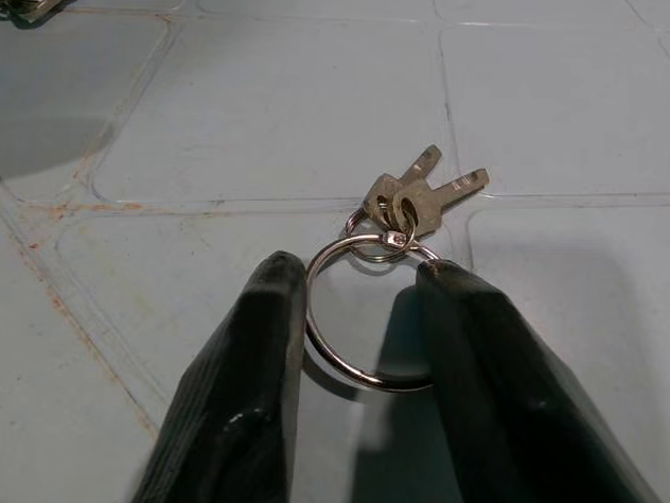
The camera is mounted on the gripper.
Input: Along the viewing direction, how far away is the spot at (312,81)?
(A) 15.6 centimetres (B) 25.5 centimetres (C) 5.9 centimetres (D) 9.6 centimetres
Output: A
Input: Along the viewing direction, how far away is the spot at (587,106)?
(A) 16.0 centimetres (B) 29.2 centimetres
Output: A
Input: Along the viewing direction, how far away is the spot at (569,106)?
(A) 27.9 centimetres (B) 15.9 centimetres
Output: B
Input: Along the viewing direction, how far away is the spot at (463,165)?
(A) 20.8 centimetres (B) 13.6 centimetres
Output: B
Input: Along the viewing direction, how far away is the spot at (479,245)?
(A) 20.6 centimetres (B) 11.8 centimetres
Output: B
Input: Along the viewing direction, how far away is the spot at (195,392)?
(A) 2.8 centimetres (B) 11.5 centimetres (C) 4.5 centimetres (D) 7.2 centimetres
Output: D
